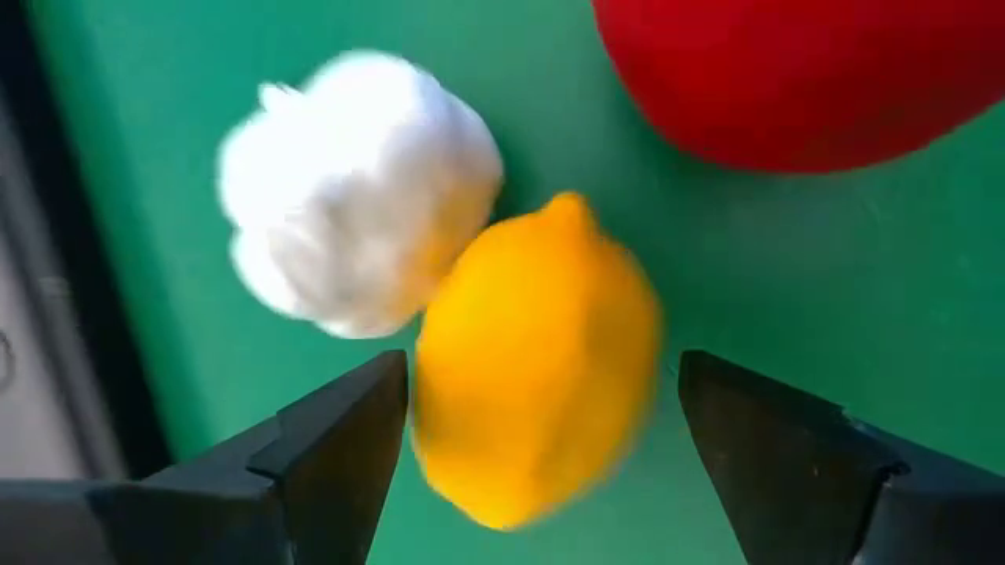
If the camera were level and pointing due north, would the red fruit near (782, 85) be toward the east or west?
=> East
If a vertical line swept across the image from right to left, which would it hit last: the red fruit near (782, 85) or the yellow lemon?
=> The yellow lemon
